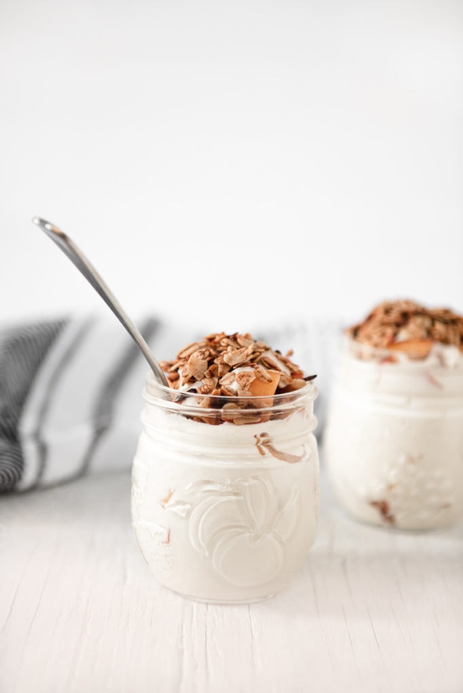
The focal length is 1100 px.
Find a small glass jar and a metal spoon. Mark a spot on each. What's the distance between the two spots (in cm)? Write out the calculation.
Small glass jar: at (226, 490), depth ≈ 47.0 cm
Metal spoon: at (102, 290), depth ≈ 45.2 cm
Difference across the image ≈ 9.9 cm
Depth difference = 47.0 - 45.2 = 1.8 cm
Total distance = √(difference across the image² + depth difference²) = √(9.9² + 1.8²) = 10.1 cm
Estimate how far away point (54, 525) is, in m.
0.574
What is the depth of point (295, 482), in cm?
48.2
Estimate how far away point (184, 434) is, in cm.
47.7
